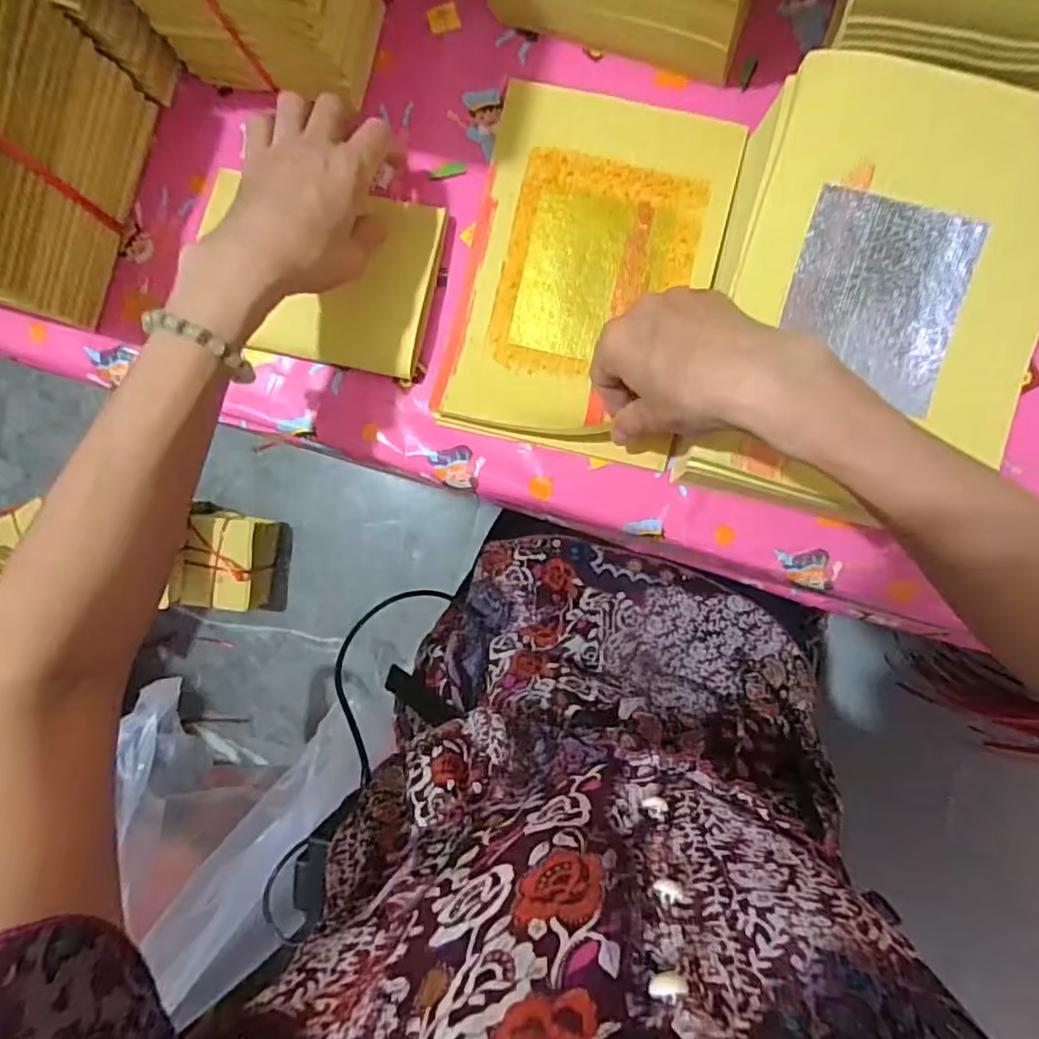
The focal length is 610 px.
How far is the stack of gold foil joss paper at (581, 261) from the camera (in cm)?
40.7
